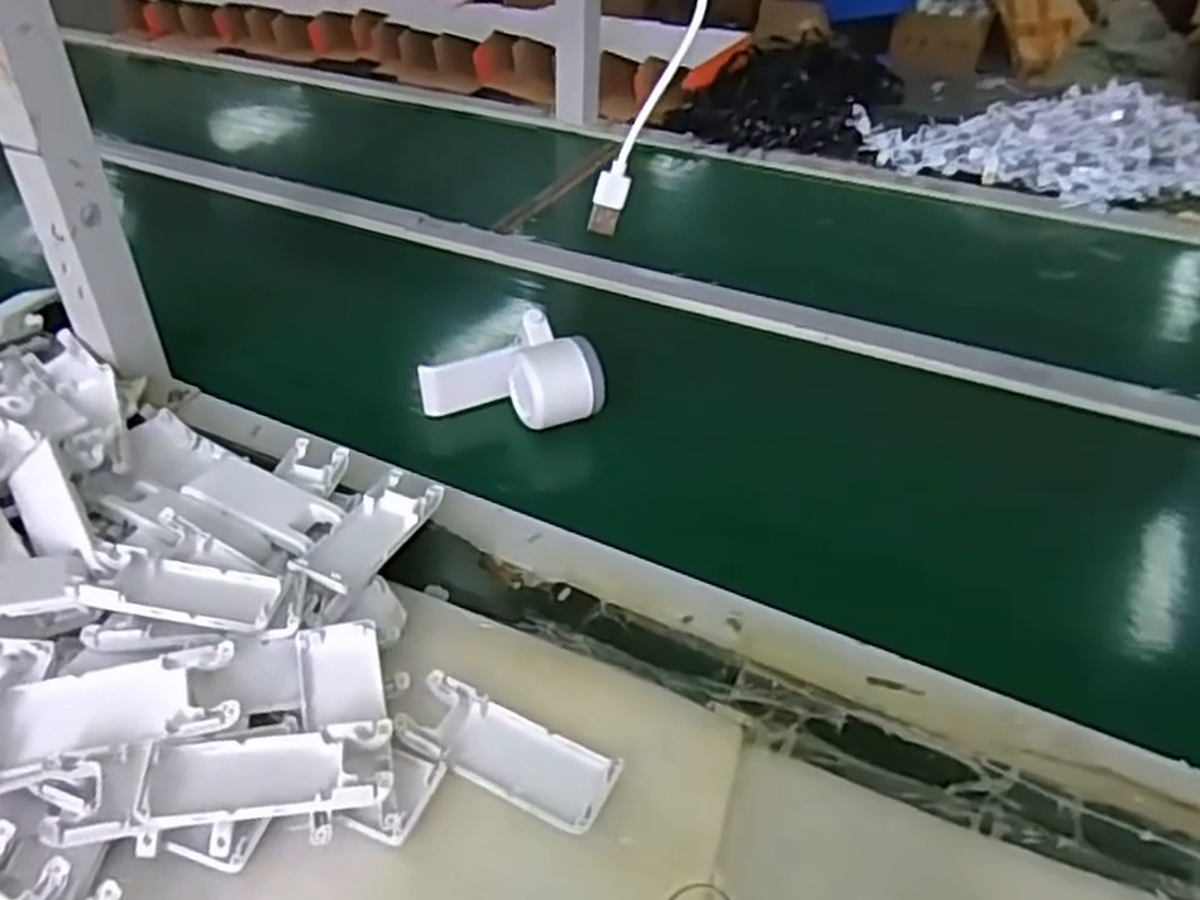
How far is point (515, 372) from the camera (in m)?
0.630
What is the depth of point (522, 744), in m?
0.419
